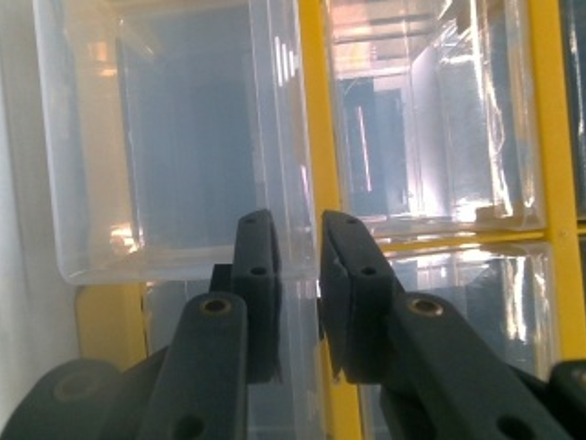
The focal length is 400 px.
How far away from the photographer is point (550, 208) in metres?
0.171

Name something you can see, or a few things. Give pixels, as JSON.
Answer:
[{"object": "clear plastic drawer", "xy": [178, 145]}]

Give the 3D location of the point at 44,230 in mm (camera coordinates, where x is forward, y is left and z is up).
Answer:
(137, 90, -4)

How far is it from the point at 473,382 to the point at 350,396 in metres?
0.130

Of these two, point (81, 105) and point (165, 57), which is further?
point (165, 57)

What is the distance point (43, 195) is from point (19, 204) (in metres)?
0.020

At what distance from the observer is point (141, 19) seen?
0.549 feet

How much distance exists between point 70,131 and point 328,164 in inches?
3.94

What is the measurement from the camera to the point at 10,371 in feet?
0.341

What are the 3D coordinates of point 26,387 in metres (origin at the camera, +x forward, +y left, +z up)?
(0.112, 0.079, -0.050)

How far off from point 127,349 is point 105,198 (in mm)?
64

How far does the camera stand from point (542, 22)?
0.557 ft

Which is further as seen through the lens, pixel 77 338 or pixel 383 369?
pixel 77 338

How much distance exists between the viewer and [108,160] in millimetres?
156

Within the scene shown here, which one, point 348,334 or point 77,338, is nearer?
point 348,334

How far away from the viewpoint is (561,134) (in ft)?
0.561

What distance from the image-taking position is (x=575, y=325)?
172 mm

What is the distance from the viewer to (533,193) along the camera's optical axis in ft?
0.567
